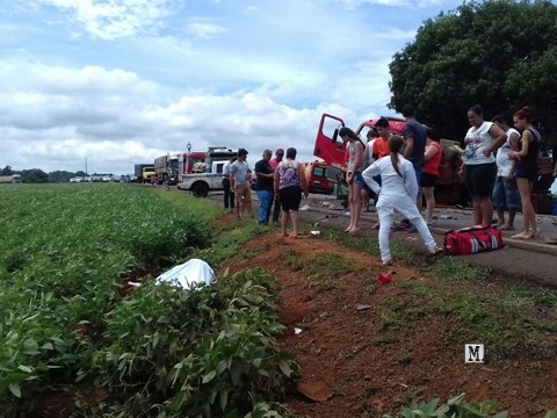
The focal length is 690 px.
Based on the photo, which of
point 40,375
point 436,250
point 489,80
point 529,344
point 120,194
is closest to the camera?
point 529,344

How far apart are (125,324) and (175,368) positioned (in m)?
0.90

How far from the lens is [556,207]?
15.9m

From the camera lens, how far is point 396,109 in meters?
28.8

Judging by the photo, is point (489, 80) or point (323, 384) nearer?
point (323, 384)

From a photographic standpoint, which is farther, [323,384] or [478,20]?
[478,20]

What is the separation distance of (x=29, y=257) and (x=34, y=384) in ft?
18.0

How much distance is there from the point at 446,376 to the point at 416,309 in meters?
0.92

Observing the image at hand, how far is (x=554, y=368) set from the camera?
398 cm

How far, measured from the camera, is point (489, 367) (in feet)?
13.7

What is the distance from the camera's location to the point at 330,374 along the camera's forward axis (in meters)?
4.79

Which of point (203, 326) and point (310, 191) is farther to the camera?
point (310, 191)

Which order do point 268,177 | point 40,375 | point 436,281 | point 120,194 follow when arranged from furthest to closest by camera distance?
point 120,194
point 268,177
point 436,281
point 40,375

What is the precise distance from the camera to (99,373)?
5.25 metres

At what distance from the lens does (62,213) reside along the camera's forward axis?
19.4 metres

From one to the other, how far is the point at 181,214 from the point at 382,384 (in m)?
12.8

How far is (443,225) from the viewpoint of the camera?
11118mm

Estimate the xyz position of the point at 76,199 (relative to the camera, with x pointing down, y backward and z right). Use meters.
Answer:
(-0.40, -27.89, -8.22)

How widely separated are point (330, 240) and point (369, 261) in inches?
92.5

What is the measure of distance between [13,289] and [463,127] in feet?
75.1

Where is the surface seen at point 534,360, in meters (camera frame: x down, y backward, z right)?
(0.91, -4.12, 1.53)

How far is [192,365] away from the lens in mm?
4494

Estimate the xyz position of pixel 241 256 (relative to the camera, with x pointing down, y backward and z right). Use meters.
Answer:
(0.67, -9.86, -0.52)
